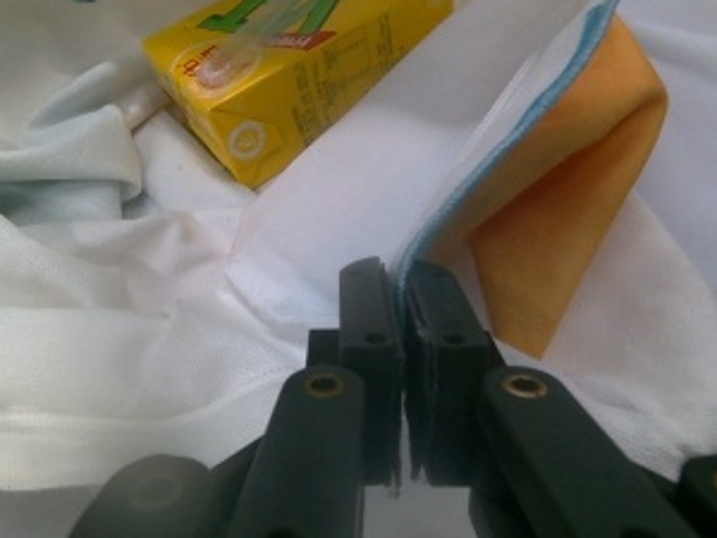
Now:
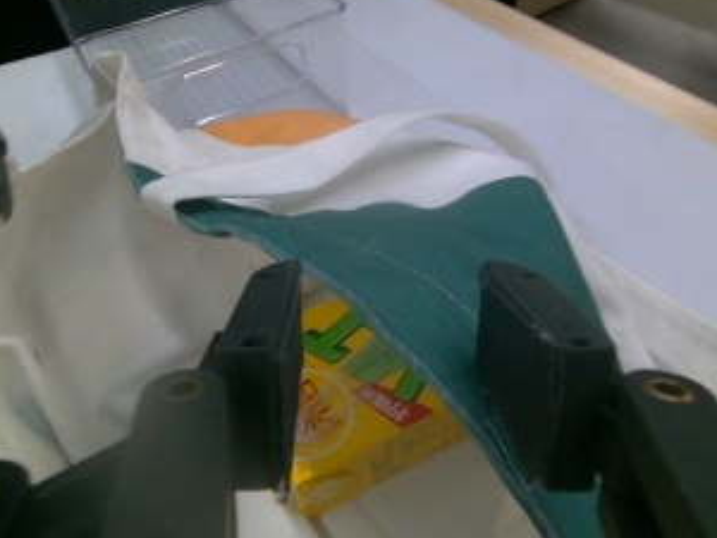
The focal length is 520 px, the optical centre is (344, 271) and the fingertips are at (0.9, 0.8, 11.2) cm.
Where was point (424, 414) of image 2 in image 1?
[328, 36]
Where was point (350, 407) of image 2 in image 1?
[256, 54]
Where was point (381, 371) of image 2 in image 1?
[283, 24]
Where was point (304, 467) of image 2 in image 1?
[216, 100]
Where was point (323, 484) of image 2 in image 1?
[242, 124]
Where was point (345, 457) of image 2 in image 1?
[254, 93]
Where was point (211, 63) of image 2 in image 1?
out of view
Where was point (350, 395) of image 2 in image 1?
[255, 47]
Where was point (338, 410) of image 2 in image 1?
[242, 58]
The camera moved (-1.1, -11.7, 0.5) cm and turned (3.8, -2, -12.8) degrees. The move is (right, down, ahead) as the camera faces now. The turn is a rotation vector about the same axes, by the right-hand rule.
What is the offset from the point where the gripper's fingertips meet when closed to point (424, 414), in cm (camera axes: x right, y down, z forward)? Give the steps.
Same point in image 1: (328, 36)
Lens distortion: small
Corrected for the turn = (328, 36) rotated by (-3.8, 2, 12.8) degrees = (394, 80)
Disparity in y = 80 - 414 = -334 px
Pixels from centre = 80 - 271 = -191 px
Depth = (focal length * move down - pixels from centre * move ahead) / disparity = (520 * (-11.7) - (-191) * 0.5) / (-334) = (-6084 - (-95.5)) / (-334) = -5988.5 / (-334) = 17.9 cm
Right of the camera = (x - centre x) * depth / focal length = (424 - 344) * 17.9 / 520 = 2.8 cm
Down from the camera = (y - centre y) * depth / focal length = (414 - 271) * 17.9 / 520 = 4.9 cm
Offset = (right, down, depth) - fingertips = (2.8, 4.9, 17.9) - (0.9, 0.8, 11.2) = (1.9, 4.1, 6.7) cm
Would closing now pinch that exact spot? no
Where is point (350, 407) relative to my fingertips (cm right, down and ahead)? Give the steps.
Same point in image 1: (256, 54)
Lens distortion: small
Corrected for the turn = (256, 54) rotated by (-3.8, 2, 12.8) degrees = (321, 82)
Disparity in y = 82 - 407 = -325 px
Pixels from centre = 82 - 271 = -189 px
Depth = (focal length * move down - pixels from centre * move ahead) / disparity = (520 * (-11.7) - (-189) * 0.5) / (-325) = (-6084 - (-94.5)) / (-325) = -5989.5 / (-325) = 18.4 cm
Right of the camera = (x - centre x) * depth / focal length = (350 - 344) * 18.4 / 520 = 0.2 cm
Down from the camera = (y - centre y) * depth / focal length = (407 - 271) * 18.4 / 520 = 4.8 cm
Offset = (right, down, depth) - fingertips = (0.2, 4.8, 18.4) - (0.9, 0.8, 11.2) = (-0.7, 4.0, 7.2) cm
Would closing now pinch that exact spot? no
